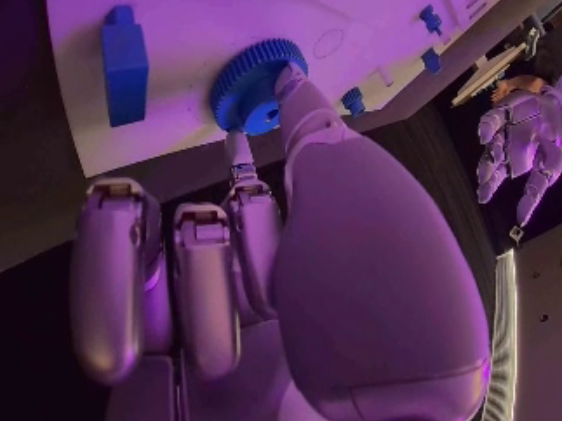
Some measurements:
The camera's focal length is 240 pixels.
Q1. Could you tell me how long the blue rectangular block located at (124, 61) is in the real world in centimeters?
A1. 3.1

